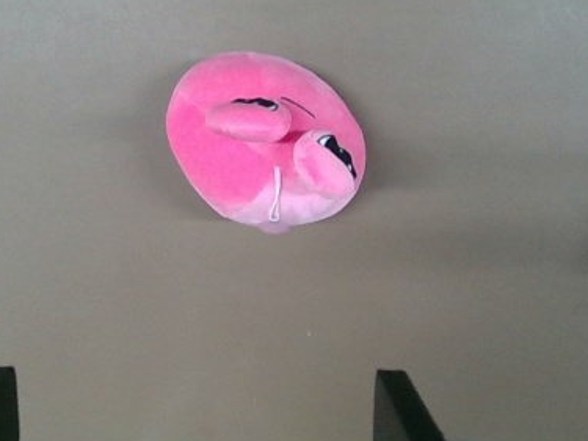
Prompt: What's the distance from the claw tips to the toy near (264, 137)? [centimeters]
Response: From the end effector fingertips to the toy near (264, 137) it is 30 cm.

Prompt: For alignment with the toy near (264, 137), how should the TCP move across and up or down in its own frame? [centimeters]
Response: Aligning the claw with the toy near (264, 137) in the gripper's own frame takes 3 cm right and 7 cm up.

